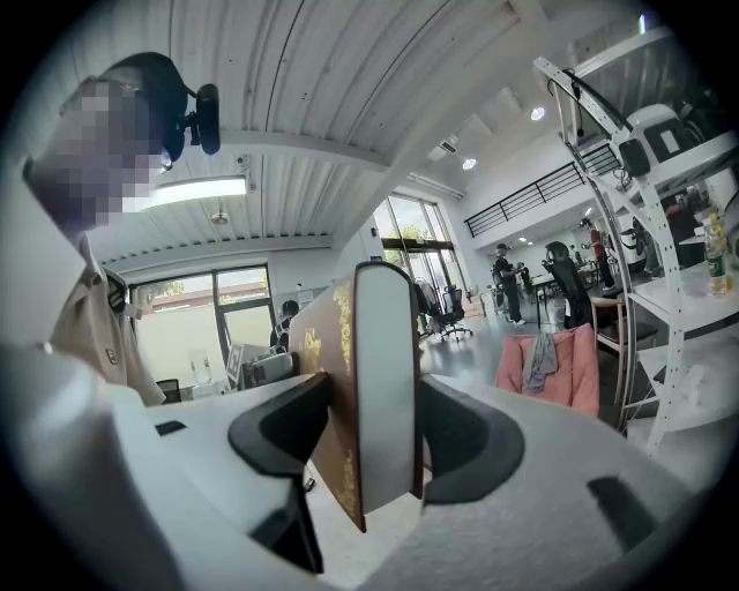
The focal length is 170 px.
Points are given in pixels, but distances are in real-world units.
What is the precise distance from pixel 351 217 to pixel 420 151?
136.1cm

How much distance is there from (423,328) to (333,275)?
274.4 cm

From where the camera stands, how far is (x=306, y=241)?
3017mm

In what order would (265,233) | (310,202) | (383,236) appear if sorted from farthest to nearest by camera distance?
1. (383,236)
2. (265,233)
3. (310,202)

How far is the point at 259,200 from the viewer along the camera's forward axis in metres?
1.781

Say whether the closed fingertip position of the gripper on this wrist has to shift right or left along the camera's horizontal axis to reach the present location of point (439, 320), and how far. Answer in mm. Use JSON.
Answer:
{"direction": "right", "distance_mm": 1578}

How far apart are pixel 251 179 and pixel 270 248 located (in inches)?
54.01

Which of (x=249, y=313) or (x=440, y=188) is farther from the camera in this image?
(x=440, y=188)

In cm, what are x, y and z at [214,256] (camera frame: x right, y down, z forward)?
(-254.4, -47.7, 221.3)

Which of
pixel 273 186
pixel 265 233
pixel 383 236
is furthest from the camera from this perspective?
pixel 383 236

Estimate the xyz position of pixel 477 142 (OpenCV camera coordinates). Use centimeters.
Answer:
(360.3, -493.9, 439.0)

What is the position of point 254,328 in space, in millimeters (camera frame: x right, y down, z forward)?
(-1986, 710, 2572)

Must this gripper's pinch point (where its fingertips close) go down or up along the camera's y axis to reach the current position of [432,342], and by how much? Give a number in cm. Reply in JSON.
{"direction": "down", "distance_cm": 127.4}

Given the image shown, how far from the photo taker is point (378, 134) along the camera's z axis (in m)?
1.387

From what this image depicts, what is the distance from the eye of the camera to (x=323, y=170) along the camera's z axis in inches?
67.13

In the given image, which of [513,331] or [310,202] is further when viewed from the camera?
[513,331]

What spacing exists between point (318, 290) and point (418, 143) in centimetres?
225.8

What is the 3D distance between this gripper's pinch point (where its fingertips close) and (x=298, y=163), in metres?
2.065

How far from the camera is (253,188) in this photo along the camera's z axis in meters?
1.577

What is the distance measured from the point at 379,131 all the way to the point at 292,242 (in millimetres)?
2247

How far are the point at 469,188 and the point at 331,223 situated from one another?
653.9cm

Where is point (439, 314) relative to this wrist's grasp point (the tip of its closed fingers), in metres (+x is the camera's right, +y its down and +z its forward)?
(1.593, 0.612, 3.830)

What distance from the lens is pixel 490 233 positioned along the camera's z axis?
6046 mm

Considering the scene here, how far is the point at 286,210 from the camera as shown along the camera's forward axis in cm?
217.9

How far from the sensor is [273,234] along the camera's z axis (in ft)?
8.638

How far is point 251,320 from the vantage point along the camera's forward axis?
2.569 m

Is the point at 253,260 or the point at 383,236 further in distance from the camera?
the point at 383,236
